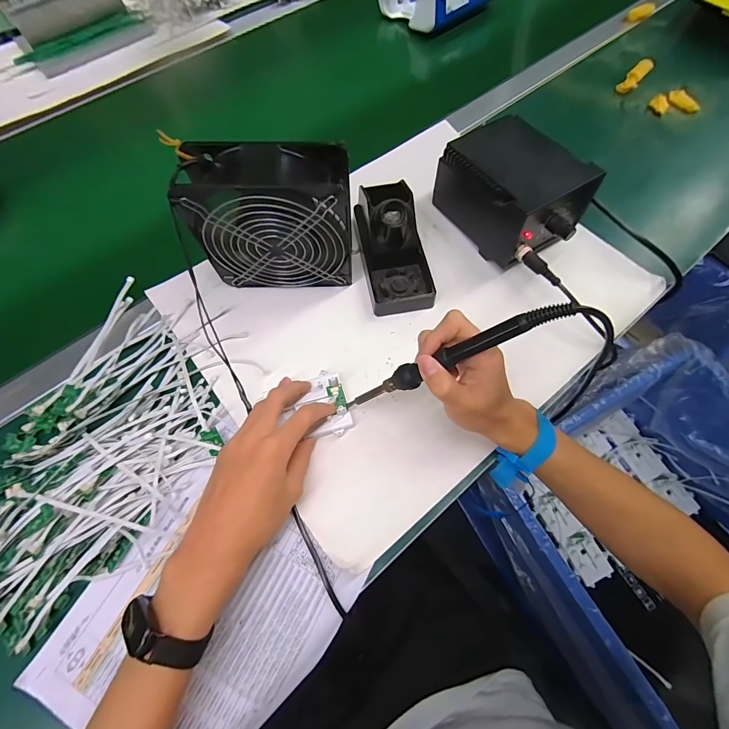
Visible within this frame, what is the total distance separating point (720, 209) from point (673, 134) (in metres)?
0.136

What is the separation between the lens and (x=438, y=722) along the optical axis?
0.406 m

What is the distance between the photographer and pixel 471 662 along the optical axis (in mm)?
462

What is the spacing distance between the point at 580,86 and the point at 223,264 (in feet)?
2.055

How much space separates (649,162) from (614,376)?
0.316 m

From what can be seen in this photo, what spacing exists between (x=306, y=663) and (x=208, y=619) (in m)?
0.103

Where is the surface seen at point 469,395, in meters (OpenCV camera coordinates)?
(0.083, 0.025, 0.284)

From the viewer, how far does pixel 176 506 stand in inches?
12.99

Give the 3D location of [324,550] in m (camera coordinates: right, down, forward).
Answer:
(-0.035, 0.162, 0.313)

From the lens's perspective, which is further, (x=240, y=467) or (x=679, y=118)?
(x=679, y=118)

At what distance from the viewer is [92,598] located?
30.8 cm

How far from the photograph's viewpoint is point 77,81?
58.3cm

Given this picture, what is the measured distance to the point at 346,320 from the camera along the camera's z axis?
418 mm

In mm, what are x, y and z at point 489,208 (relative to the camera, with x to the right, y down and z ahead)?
(140, -176, 404)

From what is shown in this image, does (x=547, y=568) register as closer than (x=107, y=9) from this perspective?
Yes

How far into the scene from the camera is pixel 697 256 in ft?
1.455

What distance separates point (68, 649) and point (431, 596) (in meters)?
0.414

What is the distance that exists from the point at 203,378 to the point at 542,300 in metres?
0.396

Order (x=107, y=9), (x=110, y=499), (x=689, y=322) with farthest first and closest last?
1. (x=689, y=322)
2. (x=107, y=9)
3. (x=110, y=499)

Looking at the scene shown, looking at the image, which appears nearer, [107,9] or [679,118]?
[679,118]

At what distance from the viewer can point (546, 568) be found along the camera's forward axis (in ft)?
1.530

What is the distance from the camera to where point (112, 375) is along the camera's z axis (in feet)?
1.253

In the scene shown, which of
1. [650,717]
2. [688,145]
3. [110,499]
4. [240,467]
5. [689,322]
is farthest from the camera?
[689,322]
